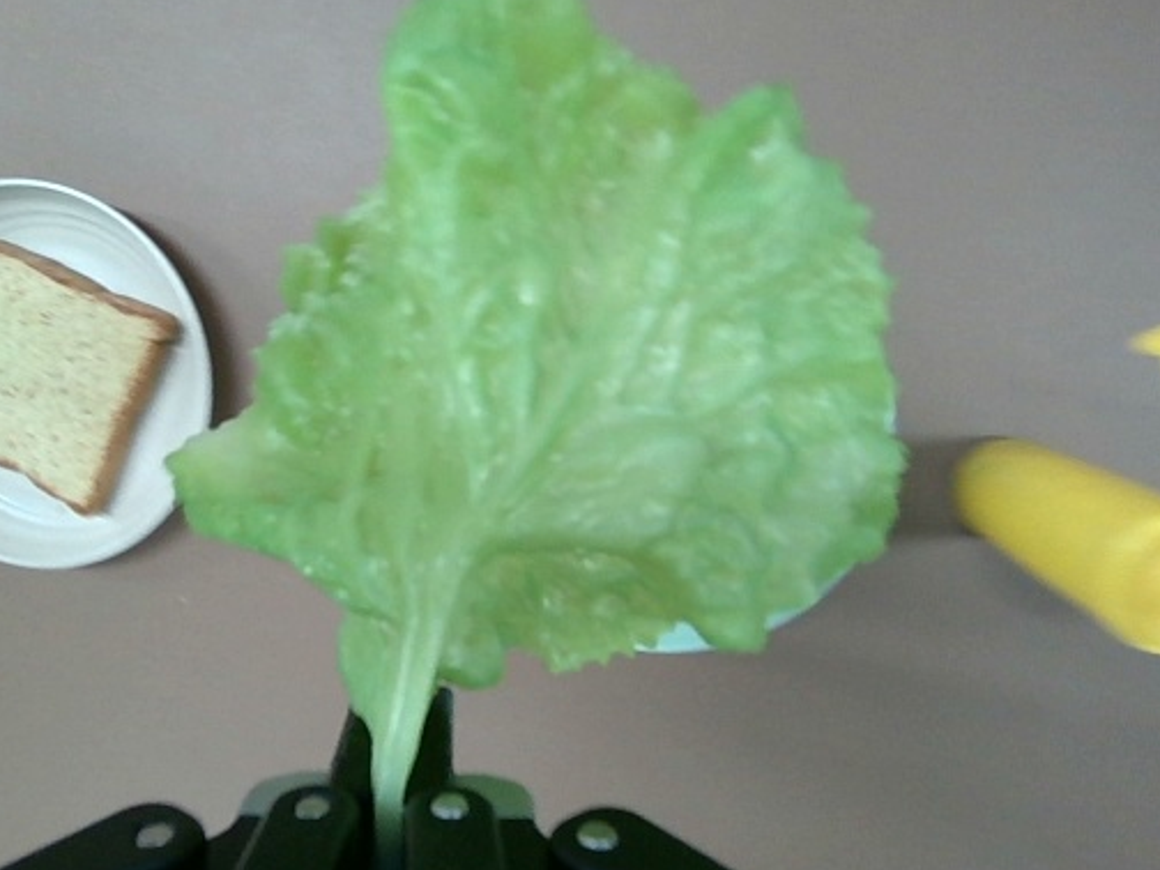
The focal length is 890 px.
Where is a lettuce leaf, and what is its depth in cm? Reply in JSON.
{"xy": [569, 413], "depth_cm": 13.6}
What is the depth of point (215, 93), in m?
0.439
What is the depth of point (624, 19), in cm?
40.5
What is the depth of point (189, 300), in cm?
43.5
